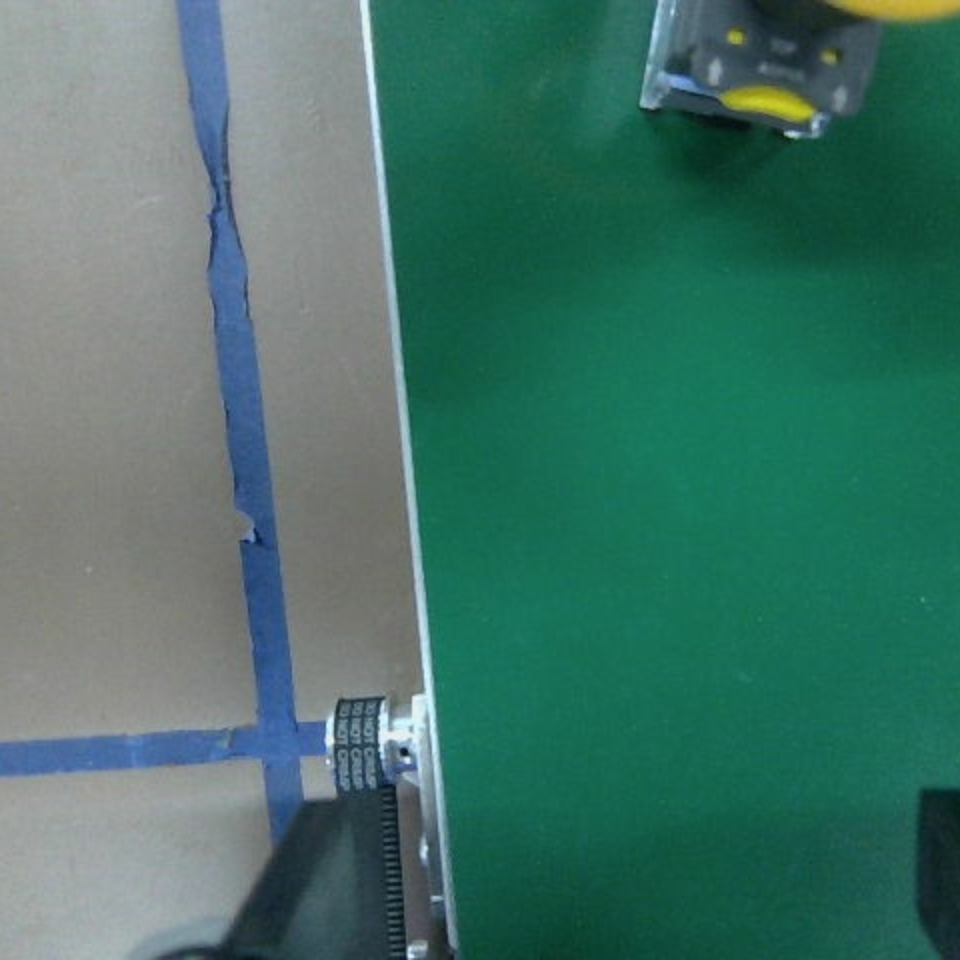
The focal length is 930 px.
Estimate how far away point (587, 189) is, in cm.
16.2
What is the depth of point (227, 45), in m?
0.22
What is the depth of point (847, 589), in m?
0.18
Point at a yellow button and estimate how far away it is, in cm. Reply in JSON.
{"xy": [771, 103], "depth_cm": 14.1}
